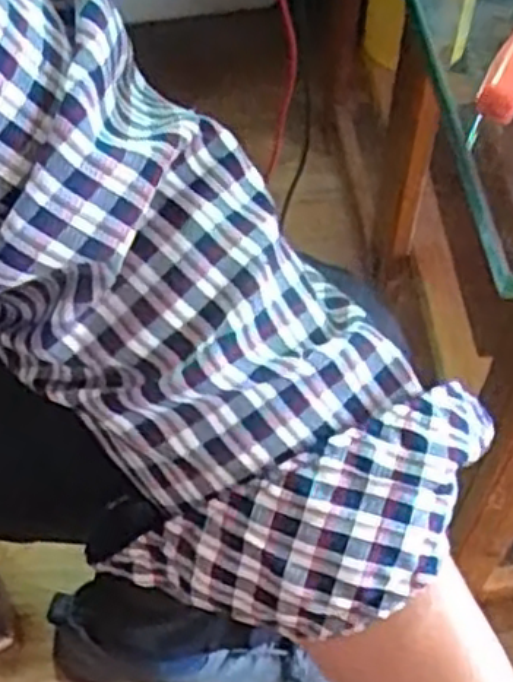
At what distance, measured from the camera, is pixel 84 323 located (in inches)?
12.64

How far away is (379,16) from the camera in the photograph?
77.9 centimetres

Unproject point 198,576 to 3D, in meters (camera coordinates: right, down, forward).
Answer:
(-0.020, 0.082, 0.330)

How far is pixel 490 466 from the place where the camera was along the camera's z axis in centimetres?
56.4

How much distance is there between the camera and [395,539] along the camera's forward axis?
0.306 m

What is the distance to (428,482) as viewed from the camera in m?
0.311

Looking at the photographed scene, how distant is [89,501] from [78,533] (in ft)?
0.059

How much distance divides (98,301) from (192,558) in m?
0.095

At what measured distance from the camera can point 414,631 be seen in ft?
1.007

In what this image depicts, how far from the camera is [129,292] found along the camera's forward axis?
0.315 metres

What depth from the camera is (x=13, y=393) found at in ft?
1.431

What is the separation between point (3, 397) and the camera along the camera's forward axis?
1.433 feet

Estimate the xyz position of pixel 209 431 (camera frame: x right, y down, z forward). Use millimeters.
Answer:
(-16, 30, 317)

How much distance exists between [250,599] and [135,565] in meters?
0.054

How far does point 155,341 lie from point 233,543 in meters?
0.074

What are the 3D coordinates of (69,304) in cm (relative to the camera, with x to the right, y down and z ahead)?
(-6.1, -1.2, 30.8)
